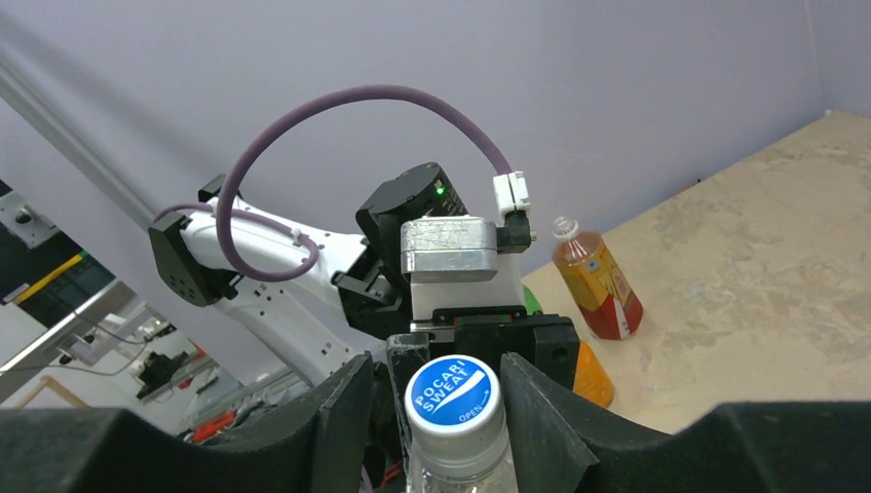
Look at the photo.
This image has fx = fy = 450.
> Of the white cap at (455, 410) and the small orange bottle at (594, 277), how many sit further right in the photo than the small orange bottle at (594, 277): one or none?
None.
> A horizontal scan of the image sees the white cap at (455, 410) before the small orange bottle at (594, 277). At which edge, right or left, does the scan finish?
Right.
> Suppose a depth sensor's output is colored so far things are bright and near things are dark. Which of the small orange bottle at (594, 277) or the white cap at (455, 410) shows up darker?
The white cap.
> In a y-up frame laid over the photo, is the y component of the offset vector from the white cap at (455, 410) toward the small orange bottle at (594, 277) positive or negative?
Positive.
